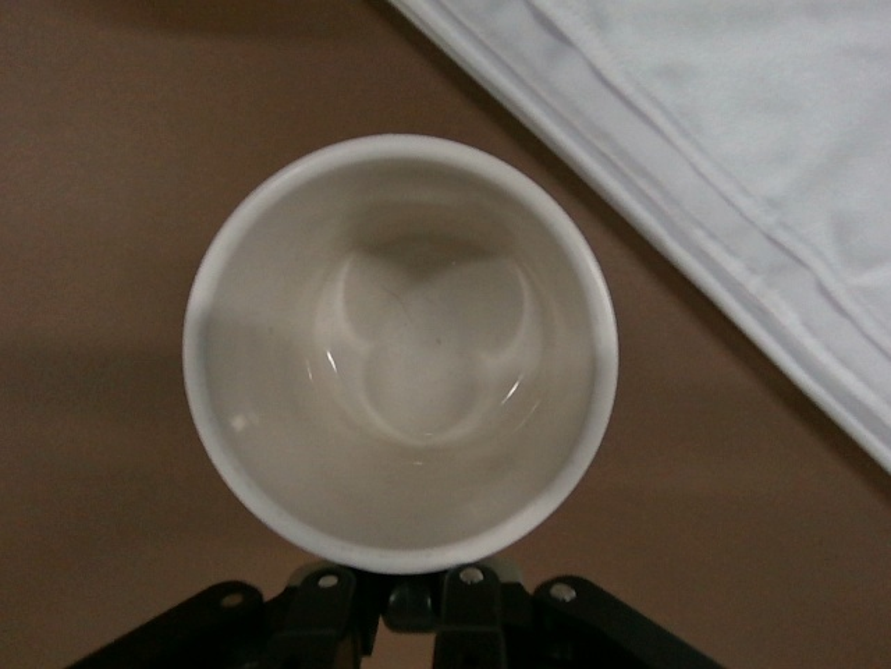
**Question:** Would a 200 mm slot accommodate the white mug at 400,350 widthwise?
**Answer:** yes

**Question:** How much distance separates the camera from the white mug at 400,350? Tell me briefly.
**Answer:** The white mug at 400,350 sits about 194 mm away.

